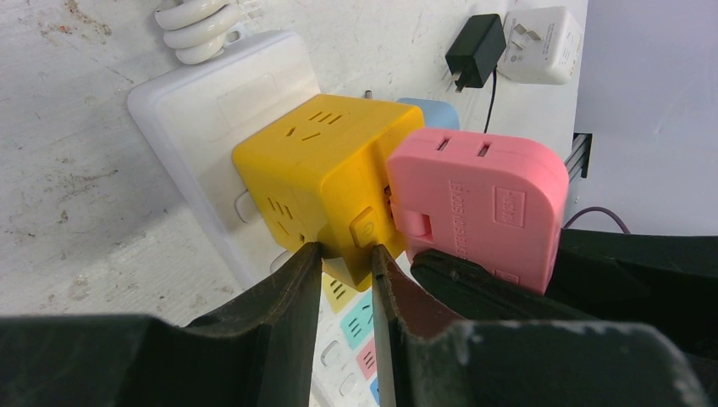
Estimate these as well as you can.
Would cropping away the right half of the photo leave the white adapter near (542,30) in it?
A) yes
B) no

B

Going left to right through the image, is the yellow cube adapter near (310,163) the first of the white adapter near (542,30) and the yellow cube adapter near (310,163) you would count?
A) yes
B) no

A

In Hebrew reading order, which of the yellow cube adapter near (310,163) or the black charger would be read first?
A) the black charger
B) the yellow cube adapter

A

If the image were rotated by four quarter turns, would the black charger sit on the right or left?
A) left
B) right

B

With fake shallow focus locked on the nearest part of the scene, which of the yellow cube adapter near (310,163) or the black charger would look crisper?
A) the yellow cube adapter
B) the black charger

A

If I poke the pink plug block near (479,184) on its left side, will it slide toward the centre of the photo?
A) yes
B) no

B

